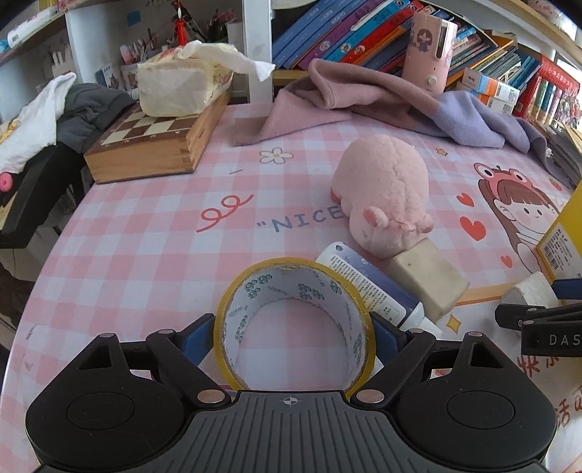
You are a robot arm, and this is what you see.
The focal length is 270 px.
further back: pixel [406, 276] or pixel [496, 228] ... pixel [496, 228]
pixel [244, 190] distance from pixel [107, 173] (mm) ... 185
measured depth of pixel [522, 198] (mm) ... 287
pixel [266, 139] → pixel [496, 228] length (mm) ... 302
pixel [244, 190] depth (mm) ... 264
measured depth of pixel [107, 173] (mm) ... 269
